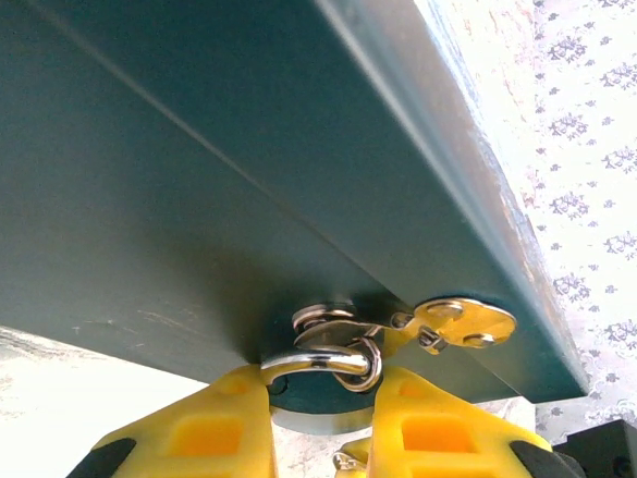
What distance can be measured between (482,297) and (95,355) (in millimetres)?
111

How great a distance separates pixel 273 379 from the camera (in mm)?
83

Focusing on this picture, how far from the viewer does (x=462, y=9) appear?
1.203 feet

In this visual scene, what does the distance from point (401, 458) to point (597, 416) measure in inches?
25.90

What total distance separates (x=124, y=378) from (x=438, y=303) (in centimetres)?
10.7

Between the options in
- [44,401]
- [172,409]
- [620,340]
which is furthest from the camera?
[620,340]

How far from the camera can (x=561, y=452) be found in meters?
0.159

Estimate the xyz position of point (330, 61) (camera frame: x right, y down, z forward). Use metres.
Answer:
(0.001, -0.015, 0.035)

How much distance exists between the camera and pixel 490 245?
0.056 m

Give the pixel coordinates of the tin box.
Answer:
(179, 137)

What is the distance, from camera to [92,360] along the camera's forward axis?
0.123m

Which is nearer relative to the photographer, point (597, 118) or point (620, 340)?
point (620, 340)

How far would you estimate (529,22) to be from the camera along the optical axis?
1.868 ft

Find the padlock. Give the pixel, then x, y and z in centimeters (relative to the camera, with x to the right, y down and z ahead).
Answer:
(316, 359), at (0.0, 2.2, 7.8)

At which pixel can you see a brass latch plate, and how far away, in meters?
(464, 322), 0.069 meters

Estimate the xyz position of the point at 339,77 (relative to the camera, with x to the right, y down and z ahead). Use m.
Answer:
(0.002, -0.014, 0.036)

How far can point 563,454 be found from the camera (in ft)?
0.504

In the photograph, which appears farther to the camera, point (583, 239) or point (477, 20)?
point (583, 239)

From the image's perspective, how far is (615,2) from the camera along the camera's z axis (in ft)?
1.953

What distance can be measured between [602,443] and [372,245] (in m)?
0.149
